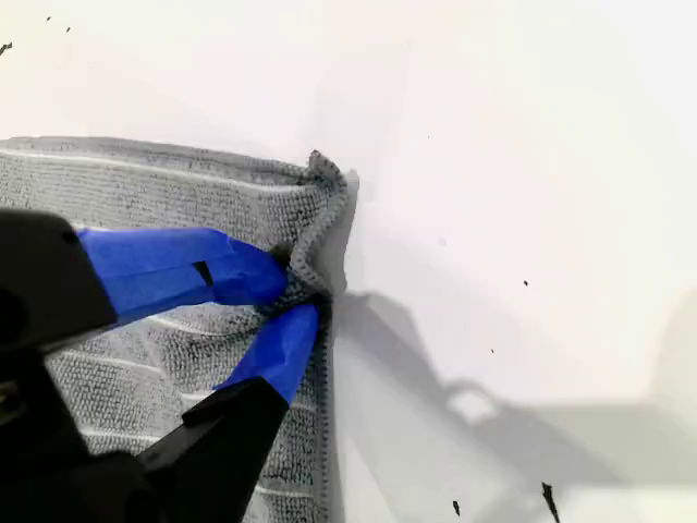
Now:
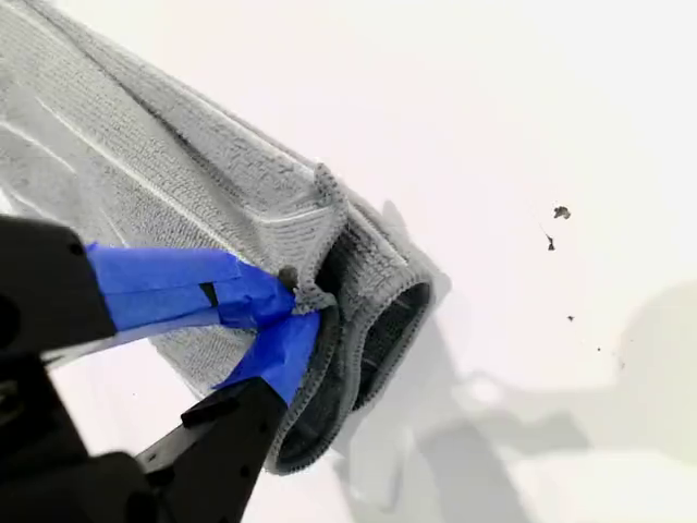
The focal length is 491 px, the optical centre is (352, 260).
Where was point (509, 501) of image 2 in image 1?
out of view
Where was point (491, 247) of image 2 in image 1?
out of view
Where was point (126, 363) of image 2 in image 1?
out of view
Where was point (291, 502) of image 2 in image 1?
out of view
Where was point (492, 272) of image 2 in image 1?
out of view
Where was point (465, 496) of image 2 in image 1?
out of view
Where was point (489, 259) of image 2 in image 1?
out of view
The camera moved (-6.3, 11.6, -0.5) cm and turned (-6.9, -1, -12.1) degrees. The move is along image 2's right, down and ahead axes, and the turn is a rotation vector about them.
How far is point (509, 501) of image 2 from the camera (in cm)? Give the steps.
In image 1: out of view, so can't triangulate
Estimated depth ≈ 14.9 cm
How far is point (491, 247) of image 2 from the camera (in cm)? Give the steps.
In image 1: out of view, so can't triangulate
Estimated depth ≈ 14.5 cm
